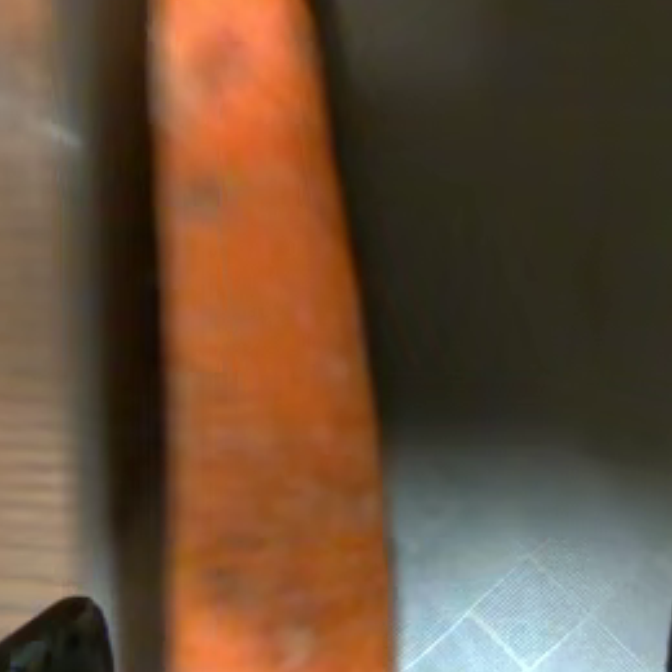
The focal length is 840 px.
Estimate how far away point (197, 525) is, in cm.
10.1
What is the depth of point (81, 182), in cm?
12.0
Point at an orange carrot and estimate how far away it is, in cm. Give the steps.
Location: (283, 637)
Edges: (165, 342), (359, 337)
Size in the image = √((359 − 165)² + (342 − 337)²) = 194 px
Real size ≈ 2.4 cm
Distance = focal length × real size / size in the image = 840 × 2.4 / 194 = 10.4 cm
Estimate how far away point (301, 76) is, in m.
0.106
